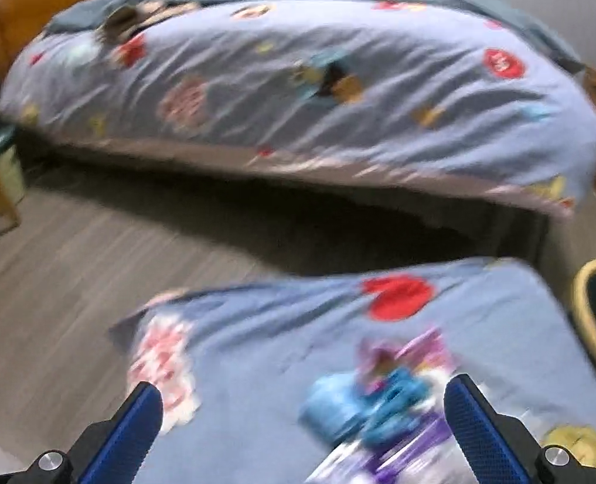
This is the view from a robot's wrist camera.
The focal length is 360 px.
Operator: What distance separates the bed @ (305, 72) from the camera?
Robot: around 633 mm
Operator: Along the optical axis, what's the offset from the point at (441, 308) to the point at (330, 117)?
Robot: around 234 mm
Operator: Depth estimate for the blue cartoon-print cloth @ (481, 319), please.
Robot: around 385 mm
Operator: Who is nearer to the camera, the point at (90, 319) or the point at (382, 101)?
Robot: the point at (382, 101)
Operator: Is the point at (78, 413) or the point at (30, 185) the nearer one?
Robot: the point at (78, 413)
Operator: Looking at this photo, what's the depth of the point at (574, 407)?
Robot: around 278 mm
